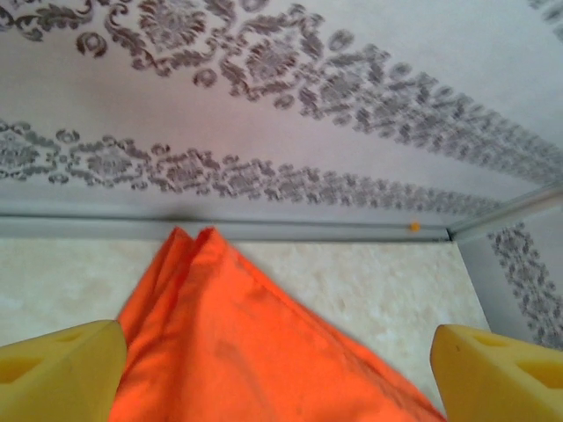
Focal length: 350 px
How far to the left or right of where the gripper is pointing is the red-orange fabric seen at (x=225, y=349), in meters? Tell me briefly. About 0.043 m to the left, I think.
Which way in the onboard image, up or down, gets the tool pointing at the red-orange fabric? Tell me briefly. It's down.
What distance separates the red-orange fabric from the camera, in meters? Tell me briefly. It's about 0.282 m away.
